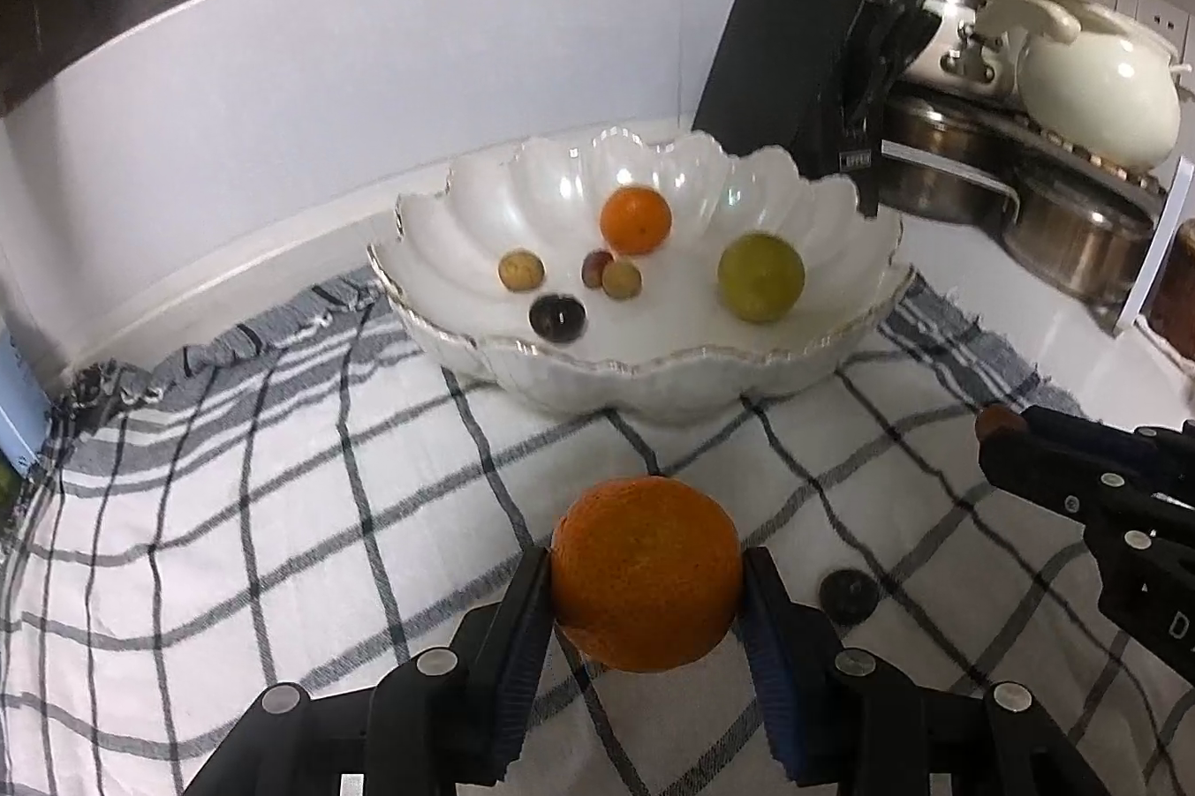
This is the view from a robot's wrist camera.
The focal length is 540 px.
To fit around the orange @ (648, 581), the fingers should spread 38 mm.
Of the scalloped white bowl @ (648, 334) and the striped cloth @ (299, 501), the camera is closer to the striped cloth.
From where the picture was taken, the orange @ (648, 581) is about 101 mm away.
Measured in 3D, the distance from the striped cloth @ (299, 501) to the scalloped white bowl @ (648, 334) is 198 mm.
